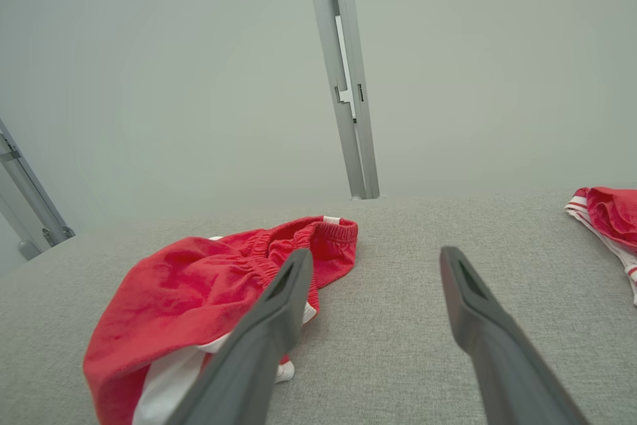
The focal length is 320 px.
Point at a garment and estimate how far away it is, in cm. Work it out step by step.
Location: (192, 287)
Edges: (93, 398), (315, 217)
Span in pixels = √((315 − 93)² + (398 − 217)²) = 286 px
Real span ≈ 21.1 cm
Distance = focal length × real span ÷ span in pixels = 320 × 21.1 ÷ 286 = 23.6 cm
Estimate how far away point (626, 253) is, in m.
0.273
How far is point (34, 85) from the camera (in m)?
0.789
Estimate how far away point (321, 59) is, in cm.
67.9
